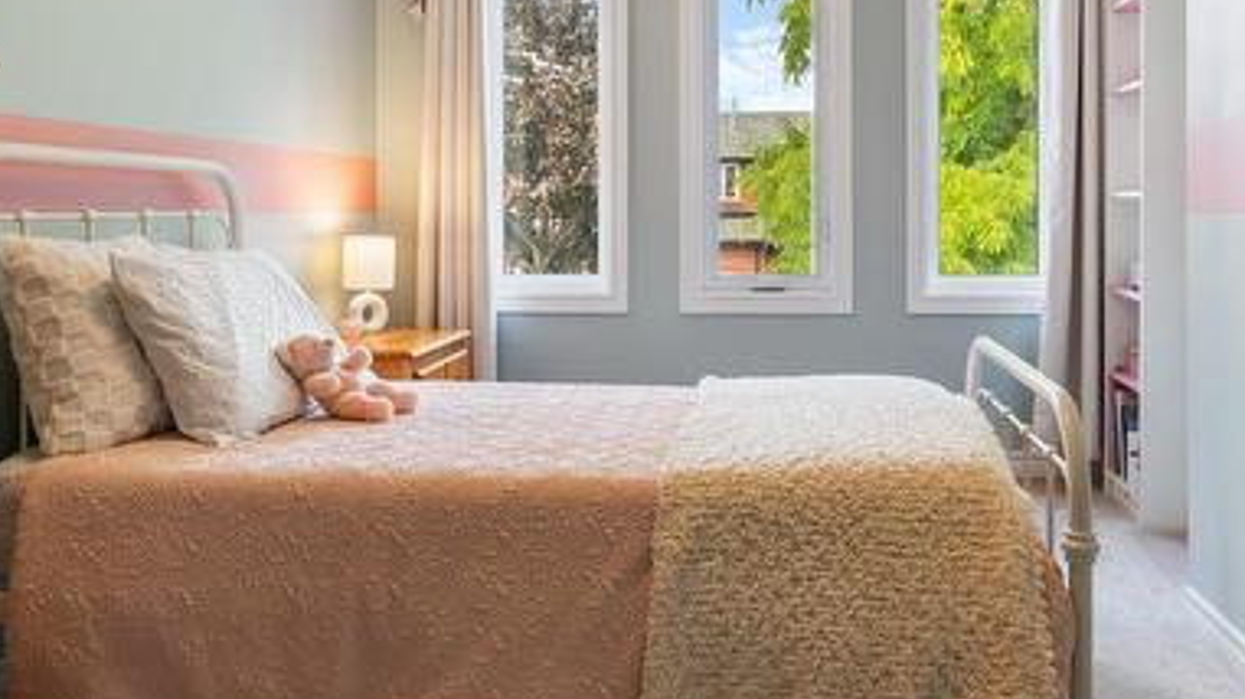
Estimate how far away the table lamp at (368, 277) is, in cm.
364.3
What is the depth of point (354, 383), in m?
2.32
